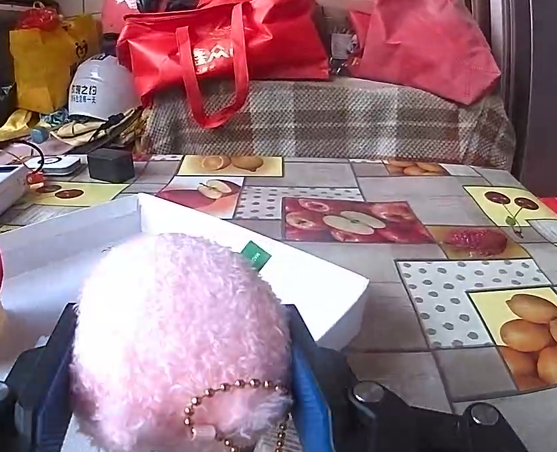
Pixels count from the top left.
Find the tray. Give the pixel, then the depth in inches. column 321, row 281, 11.2 inches
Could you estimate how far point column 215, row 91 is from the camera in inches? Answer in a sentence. From the lens, point column 215, row 91 is about 29.2 inches away.
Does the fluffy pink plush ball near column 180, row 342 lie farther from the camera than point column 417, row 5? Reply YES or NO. NO
